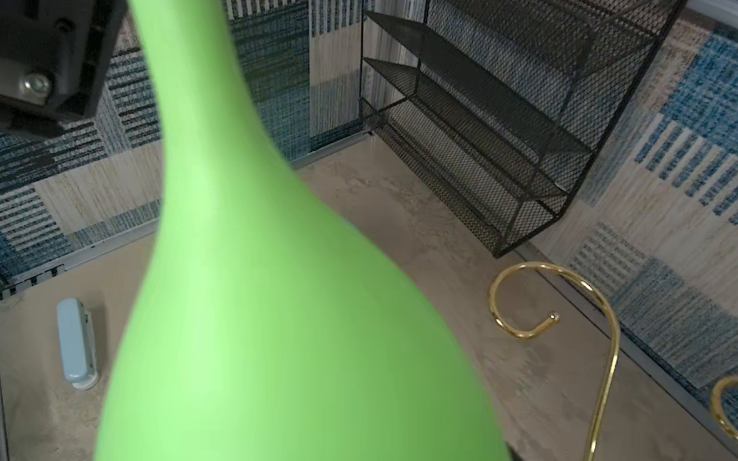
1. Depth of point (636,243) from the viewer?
0.586 meters
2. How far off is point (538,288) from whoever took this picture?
0.657 meters
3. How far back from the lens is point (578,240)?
0.648 meters
